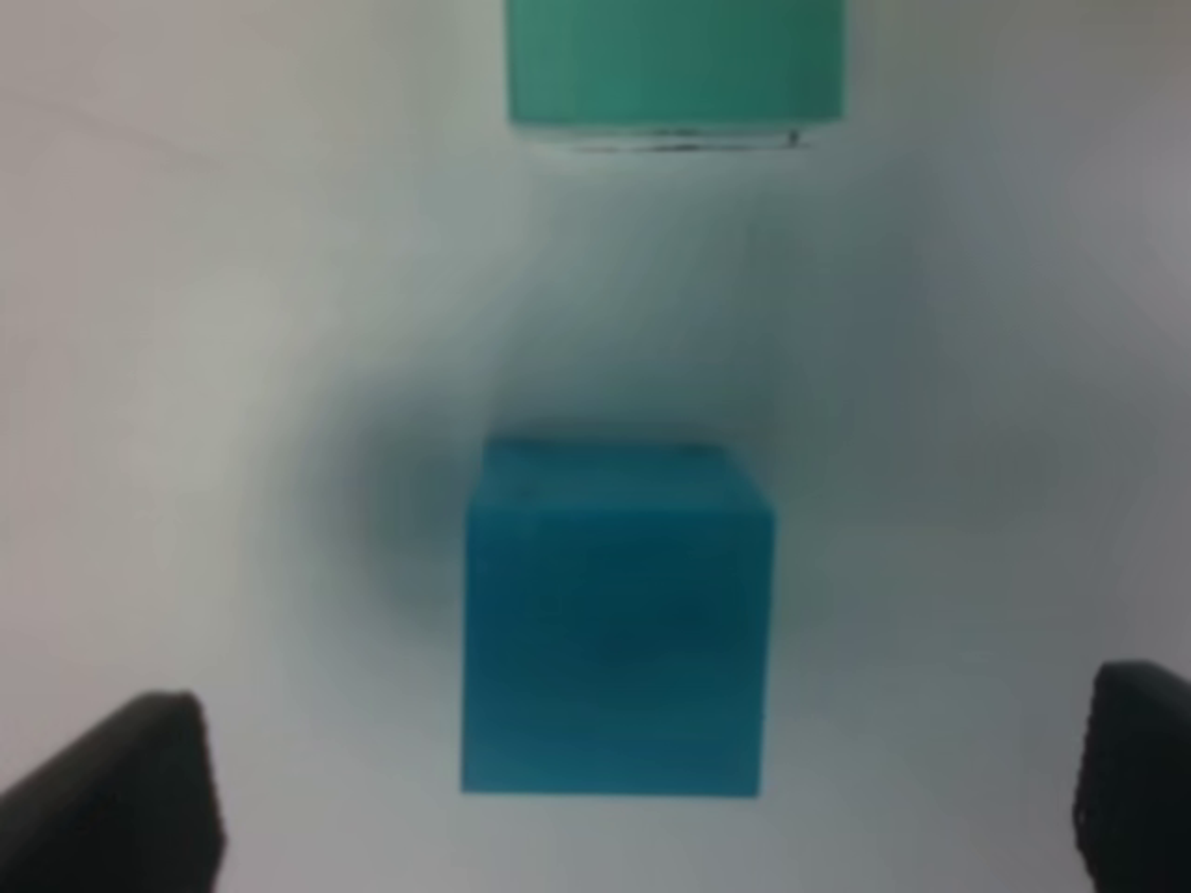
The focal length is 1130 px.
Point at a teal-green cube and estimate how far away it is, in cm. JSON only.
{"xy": [674, 62], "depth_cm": 13.1}
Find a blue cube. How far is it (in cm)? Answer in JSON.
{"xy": [615, 616], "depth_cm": 14.1}
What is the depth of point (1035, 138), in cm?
17.2
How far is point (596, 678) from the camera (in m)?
0.143
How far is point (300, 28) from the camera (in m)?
0.164
